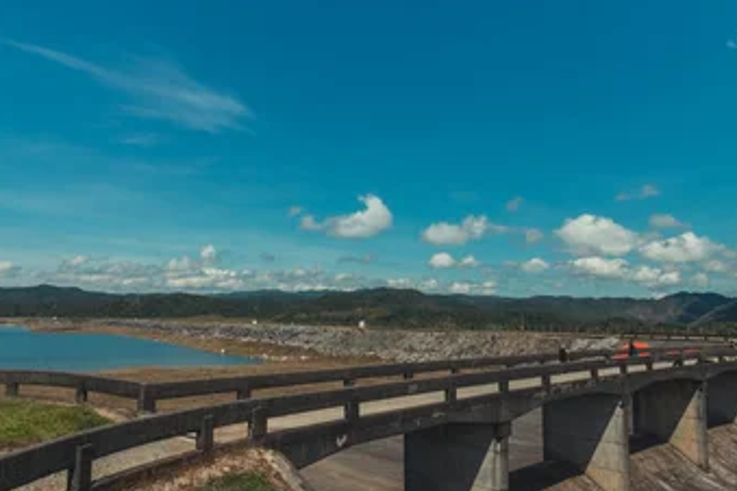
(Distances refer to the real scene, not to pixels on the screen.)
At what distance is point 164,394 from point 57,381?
6098 millimetres

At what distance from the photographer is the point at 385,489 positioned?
76.3 ft

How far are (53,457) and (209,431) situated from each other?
11.0ft

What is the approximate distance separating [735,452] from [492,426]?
25137 millimetres

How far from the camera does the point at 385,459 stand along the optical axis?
2799cm

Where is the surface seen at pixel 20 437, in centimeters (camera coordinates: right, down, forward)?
(-898, 501, 1457)

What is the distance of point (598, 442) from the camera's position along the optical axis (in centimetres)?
2500

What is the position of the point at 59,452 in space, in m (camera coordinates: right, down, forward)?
(-5.00, 3.39, 9.15)

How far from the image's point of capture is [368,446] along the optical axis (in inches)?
1203

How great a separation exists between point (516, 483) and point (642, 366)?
10.1 metres

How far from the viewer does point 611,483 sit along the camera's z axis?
2450 cm

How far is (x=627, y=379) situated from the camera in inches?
1004

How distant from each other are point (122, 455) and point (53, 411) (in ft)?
13.5

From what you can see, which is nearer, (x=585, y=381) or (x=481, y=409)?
(x=481, y=409)

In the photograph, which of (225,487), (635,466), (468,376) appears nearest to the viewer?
(225,487)

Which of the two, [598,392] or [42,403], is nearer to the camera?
[42,403]

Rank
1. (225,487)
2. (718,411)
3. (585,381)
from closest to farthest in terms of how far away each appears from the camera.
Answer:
1. (225,487)
2. (585,381)
3. (718,411)

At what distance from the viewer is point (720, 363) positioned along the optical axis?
33811mm

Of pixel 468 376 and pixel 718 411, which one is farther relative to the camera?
pixel 718 411

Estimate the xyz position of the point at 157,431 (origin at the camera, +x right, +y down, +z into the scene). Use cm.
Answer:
(-411, 365, 1103)

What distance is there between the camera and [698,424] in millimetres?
30720

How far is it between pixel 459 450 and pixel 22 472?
44.8 ft

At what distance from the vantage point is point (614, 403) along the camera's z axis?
982 inches
